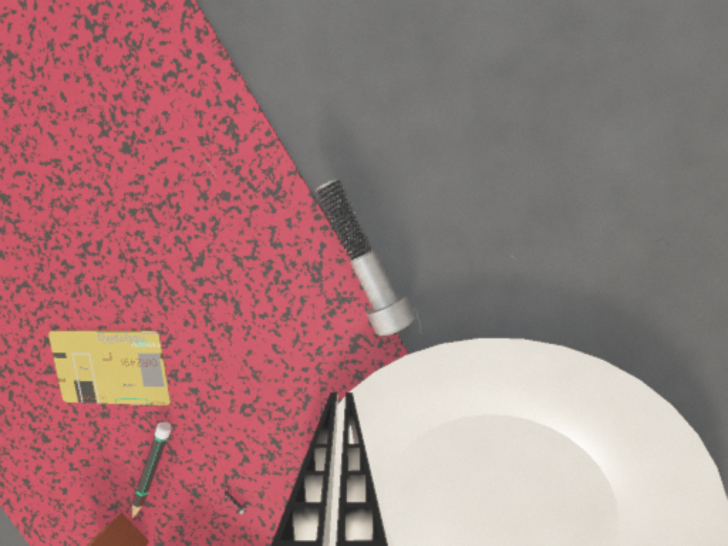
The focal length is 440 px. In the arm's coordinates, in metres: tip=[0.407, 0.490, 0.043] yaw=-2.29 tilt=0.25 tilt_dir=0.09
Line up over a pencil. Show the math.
Pencil: pixel (151, 465)
Going straight down, the gripper lands at: (377, 322)
Offset right in the image ≈ -0.162 m
Offset up in the image ≈ -0.119 m
Image right, in the arm's axes = (cos(yaw), sin(yaw)) = (cos(-2.29), sin(-2.29)) = (-0.659, -0.752)
Image up, in the arm's axes = (-sin(yaw), cos(yaw)) = (0.752, -0.659)
Move = offset right × image right + offset up × image up = -0.162 × (-0.659, -0.752) + (-0.119) × (0.752, -0.659) = (0.017, 0.200) m
Goal = tip + move = (0.407, 0.490) + (0.017, 0.200) = (0.424, 0.690) m
Distance to move = √(0.017² + 0.200²) = 0.201 m
Already lined up (within 0.02 m)? 0.201 ≥ 0.02, so no
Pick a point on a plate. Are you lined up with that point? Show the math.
Plate: pixel (529, 452)
Going straight down, the gripper lands at: (377, 322)
Offset right in the image ≈ 0.088 m
Offset up in the image ≈ -0.082 m
Image right, in the arm's axes = (cos(yaw), sin(yaw)) = (cos(-2.29), sin(-2.29)) = (-0.659, -0.752)
Image up, in the arm's axes = (-sin(yaw), cos(yaw)) = (0.752, -0.659)
Move = offset right × image right + offset up × image up = 0.088 × (-0.659, -0.752) + (-0.082) × (0.752, -0.659) = (-0.120, -0.012) m
Goal = tip + move = (0.407, 0.490) + (-0.120, -0.012) = (0.287, 0.478) m
Distance to move = √((-0.120)² + (-0.012)²) = 0.121 m
Lined up (within 0.02 m)? 0.121 ≥ 0.02, so no
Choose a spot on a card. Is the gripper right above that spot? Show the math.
Card: pixel (110, 367)
Going straight down, the gripper lands at: (377, 322)
Offset right in the image ≈ -0.191 m
Offset up in the image ≈ -0.050 m
Image right, in the arm's axes = (cos(yaw), sin(yaw)) = (cos(-2.29), sin(-2.29)) = (-0.659, -0.752)
Image up, in the arm's axes = (-sin(yaw), cos(yaw)) = (0.752, -0.659)
Move = offset right × image right + offset up × image up = -0.191 × (-0.659, -0.752) + (-0.050) × (0.752, -0.659) = (0.088, 0.177) m
Goal = tip + move = (0.407, 0.490) + (0.088, 0.177) = (0.495, 0.667) m
Distance to move = √(0.088² + 0.177²) = 0.198 m
Lined up (within 0.02 m)? 0.198 ≥ 0.02, so no
